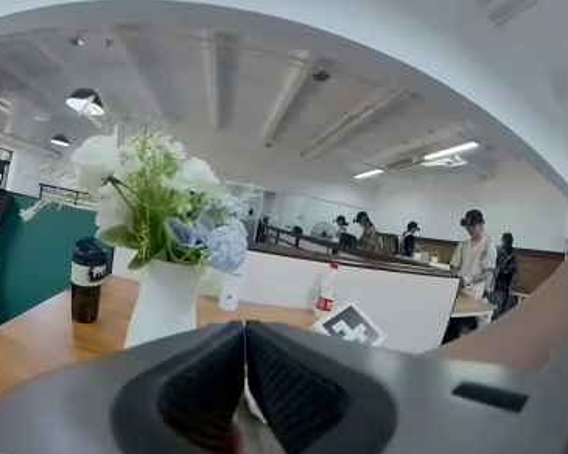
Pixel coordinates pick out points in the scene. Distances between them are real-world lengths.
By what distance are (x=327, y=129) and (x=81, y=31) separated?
507.8cm

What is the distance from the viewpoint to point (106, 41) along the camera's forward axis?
2.252 m

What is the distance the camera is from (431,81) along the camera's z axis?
1.269 m

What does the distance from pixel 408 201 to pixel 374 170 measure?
117.8 centimetres

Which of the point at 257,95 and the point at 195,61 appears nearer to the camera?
the point at 195,61

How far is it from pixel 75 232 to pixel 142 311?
1008 mm

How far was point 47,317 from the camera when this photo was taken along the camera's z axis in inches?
14.88

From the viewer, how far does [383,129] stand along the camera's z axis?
176.90 inches

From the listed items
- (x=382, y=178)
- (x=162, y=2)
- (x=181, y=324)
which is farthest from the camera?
(x=382, y=178)

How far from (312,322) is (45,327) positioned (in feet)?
2.818

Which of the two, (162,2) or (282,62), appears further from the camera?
(282,62)

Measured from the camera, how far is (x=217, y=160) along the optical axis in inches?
245.22

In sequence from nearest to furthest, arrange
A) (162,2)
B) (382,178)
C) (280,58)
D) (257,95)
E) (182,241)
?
(182,241)
(162,2)
(280,58)
(257,95)
(382,178)

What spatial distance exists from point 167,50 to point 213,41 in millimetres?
1079

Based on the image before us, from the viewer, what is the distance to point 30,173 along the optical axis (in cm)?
404.5

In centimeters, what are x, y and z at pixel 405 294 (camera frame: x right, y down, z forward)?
(61.5, 34.1, 114.3)

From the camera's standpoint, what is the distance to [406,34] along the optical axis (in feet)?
3.906

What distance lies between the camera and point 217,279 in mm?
916

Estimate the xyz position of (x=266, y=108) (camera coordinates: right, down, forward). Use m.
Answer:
(-0.315, -2.650, 4.840)

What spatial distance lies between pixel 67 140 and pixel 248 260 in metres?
6.642

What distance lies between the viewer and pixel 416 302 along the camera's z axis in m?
1.175

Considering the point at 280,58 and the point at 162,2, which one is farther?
the point at 280,58

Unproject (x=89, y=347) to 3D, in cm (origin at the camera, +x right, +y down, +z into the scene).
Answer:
(-40.2, 27.4, 37.0)
